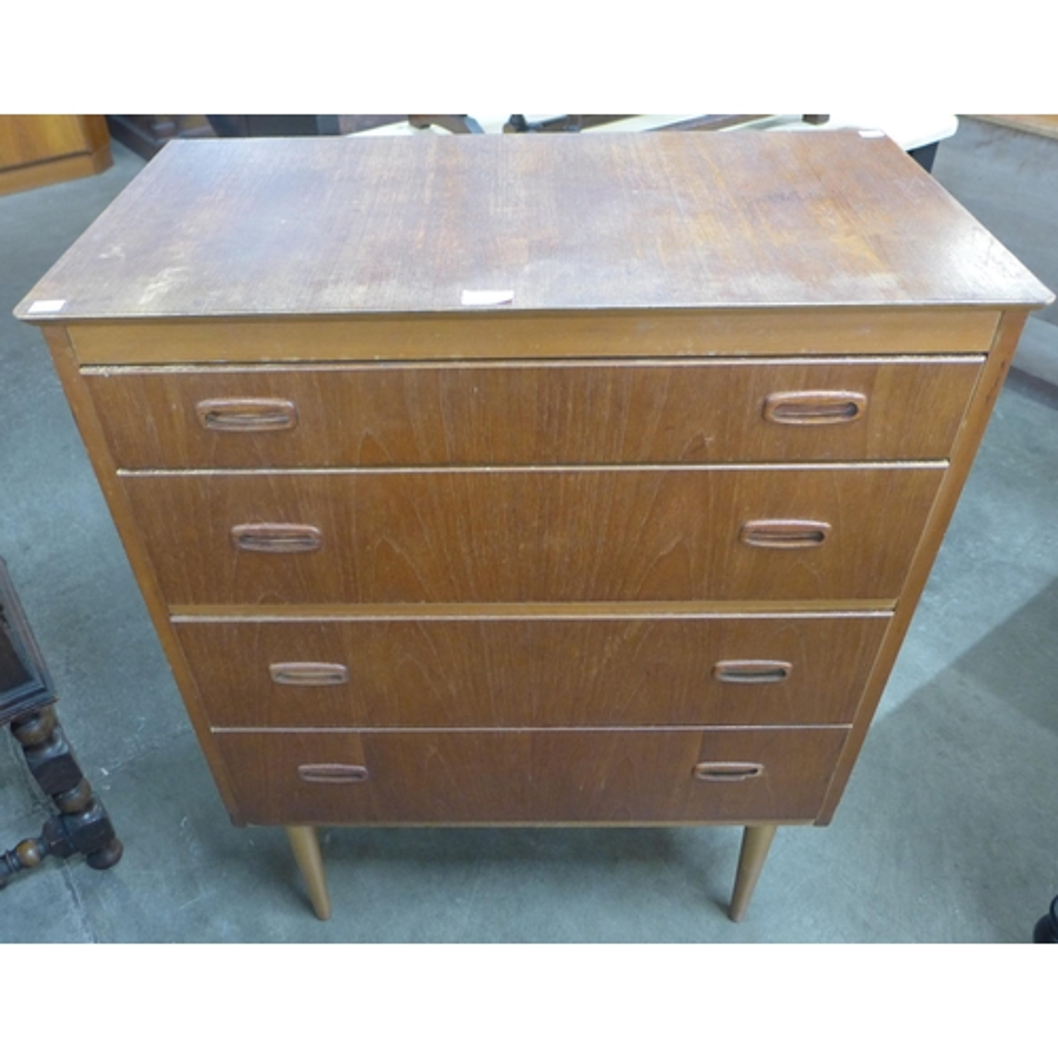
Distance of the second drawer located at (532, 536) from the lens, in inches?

It's about 44.4 in away.

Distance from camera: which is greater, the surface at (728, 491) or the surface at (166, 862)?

The surface at (166, 862) is further away.

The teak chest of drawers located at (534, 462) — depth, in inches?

Approximately 42.5 in.

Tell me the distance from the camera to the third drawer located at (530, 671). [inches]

It's about 48.5 in away.

